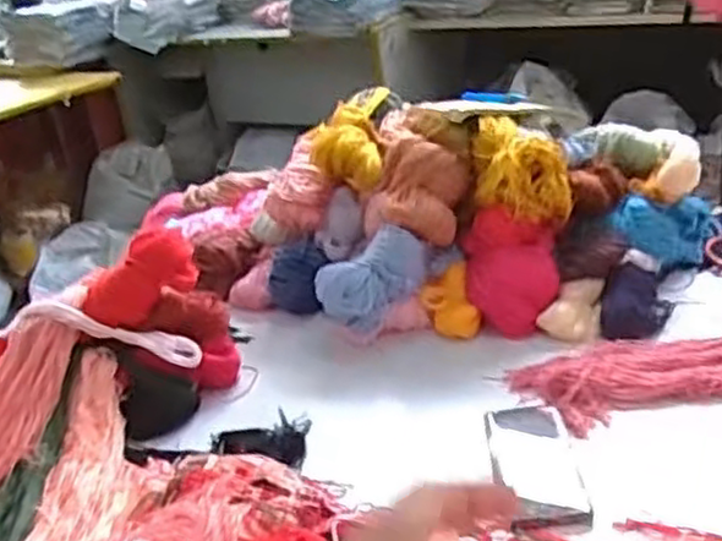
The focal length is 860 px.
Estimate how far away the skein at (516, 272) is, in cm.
103.7
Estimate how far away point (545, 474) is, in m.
0.786
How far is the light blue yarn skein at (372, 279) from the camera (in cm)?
102.5
